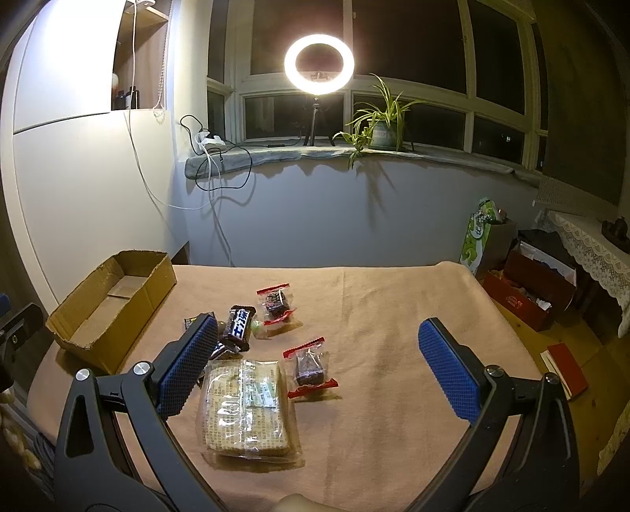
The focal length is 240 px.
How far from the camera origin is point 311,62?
748mm

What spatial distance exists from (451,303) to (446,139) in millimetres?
1505

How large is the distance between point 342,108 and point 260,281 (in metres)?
1.347

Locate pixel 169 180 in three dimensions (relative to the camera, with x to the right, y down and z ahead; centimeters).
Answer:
(-51.9, -23.8, 72.4)

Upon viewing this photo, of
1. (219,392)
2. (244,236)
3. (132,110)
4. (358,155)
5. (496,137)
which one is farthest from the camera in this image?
(496,137)

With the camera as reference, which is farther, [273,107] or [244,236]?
[273,107]

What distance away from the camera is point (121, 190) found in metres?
0.484

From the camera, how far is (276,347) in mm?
304

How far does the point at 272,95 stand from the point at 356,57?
0.607 metres

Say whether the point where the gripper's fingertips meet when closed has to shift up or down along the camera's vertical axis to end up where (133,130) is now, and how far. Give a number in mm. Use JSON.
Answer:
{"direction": "up", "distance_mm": 370}

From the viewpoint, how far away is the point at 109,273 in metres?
0.378

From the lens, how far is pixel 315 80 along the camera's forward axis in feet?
2.545

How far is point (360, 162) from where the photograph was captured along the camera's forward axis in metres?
0.764

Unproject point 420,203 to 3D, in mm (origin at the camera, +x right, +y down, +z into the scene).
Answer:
(381, -162, 816)

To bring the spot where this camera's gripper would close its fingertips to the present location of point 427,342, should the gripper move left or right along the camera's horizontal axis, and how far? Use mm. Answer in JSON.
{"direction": "right", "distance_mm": 49}

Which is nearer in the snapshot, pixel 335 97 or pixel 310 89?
pixel 310 89

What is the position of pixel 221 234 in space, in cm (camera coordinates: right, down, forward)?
(-36.3, -5.1, 88.5)

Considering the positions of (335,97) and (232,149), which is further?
(335,97)

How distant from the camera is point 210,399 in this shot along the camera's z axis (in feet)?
0.629

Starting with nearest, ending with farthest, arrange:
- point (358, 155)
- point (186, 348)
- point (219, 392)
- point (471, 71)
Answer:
1. point (186, 348)
2. point (219, 392)
3. point (358, 155)
4. point (471, 71)

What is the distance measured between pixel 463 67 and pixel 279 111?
4.534ft

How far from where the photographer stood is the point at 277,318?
33.3 centimetres

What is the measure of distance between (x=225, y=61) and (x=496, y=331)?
178.3 centimetres

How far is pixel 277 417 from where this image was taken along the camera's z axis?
0.611 ft

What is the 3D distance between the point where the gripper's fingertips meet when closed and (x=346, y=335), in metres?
0.214

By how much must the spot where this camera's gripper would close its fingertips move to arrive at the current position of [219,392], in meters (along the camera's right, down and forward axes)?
(-0.100, 0.111, 0.073)

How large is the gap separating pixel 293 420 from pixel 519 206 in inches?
45.93
